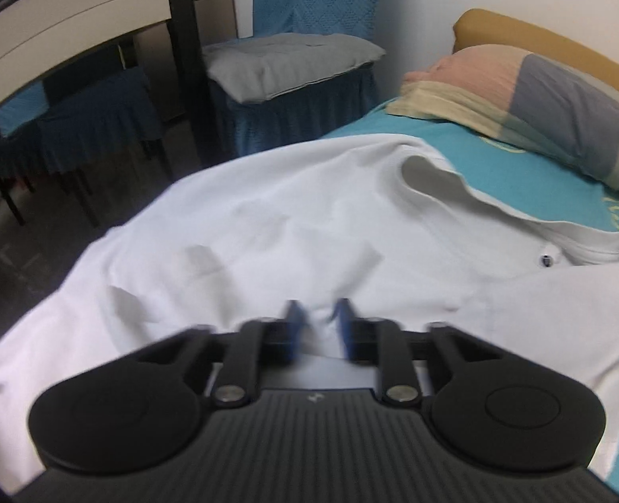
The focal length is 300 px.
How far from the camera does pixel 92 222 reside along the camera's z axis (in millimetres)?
852

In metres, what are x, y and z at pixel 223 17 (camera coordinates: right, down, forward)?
(-0.478, -1.253, 1.174)

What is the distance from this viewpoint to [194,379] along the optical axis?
68mm

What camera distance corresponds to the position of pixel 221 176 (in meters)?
0.240

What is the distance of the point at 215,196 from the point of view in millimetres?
235

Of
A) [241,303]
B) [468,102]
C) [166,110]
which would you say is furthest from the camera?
[166,110]

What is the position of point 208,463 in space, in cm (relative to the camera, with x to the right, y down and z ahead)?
(-1.8, 3.6, 3.9)

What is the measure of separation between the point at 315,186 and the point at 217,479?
21.1cm

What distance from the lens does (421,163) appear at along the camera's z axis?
0.186 meters

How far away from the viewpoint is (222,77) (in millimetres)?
474

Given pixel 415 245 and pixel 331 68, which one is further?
pixel 331 68

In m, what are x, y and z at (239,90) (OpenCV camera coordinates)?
(-0.130, -0.293, 0.473)

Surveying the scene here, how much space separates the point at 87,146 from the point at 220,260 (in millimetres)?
877

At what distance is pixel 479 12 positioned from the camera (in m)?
0.438

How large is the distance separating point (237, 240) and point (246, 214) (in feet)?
0.086

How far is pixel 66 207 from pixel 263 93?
1.202 metres

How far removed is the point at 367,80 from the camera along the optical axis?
0.676 metres

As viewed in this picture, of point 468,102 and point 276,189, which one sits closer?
point 276,189

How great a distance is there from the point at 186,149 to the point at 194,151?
5.9 cm

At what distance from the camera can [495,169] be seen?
0.256 meters

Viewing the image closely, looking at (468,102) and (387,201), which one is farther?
(468,102)

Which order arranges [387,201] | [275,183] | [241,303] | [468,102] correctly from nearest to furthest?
[241,303], [387,201], [275,183], [468,102]

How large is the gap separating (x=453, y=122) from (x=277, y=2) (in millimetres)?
946
